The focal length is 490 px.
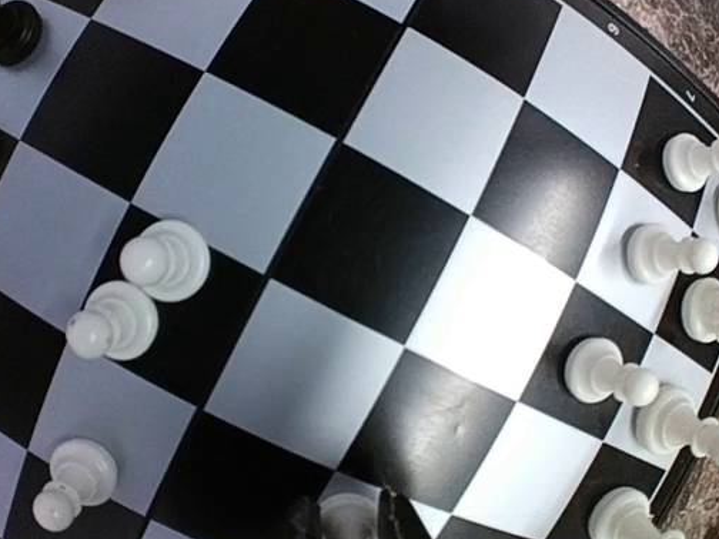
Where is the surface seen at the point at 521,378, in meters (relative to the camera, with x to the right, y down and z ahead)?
(0.038, 0.025, 0.108)

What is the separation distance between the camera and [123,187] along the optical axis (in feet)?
0.302

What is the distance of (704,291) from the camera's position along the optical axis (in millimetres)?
110

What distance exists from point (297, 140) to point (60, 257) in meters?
0.056

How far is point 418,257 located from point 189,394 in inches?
2.22

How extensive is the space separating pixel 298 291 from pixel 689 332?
0.106m

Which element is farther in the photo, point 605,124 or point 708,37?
point 708,37

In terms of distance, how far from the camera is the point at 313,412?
0.330 ft

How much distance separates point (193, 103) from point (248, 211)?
26 millimetres

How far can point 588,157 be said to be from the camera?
0.109 m

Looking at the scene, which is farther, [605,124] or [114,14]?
[605,124]

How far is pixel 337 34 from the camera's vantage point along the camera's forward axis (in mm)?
98

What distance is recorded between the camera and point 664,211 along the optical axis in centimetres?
11.4

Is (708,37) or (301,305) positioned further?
(708,37)

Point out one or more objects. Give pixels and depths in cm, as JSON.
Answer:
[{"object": "board", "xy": [394, 100], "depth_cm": 10.1}]

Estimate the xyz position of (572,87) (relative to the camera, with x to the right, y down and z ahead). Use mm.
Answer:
(53, -44, 108)

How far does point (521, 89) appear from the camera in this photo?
0.346 feet

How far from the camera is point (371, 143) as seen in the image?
10.0 cm
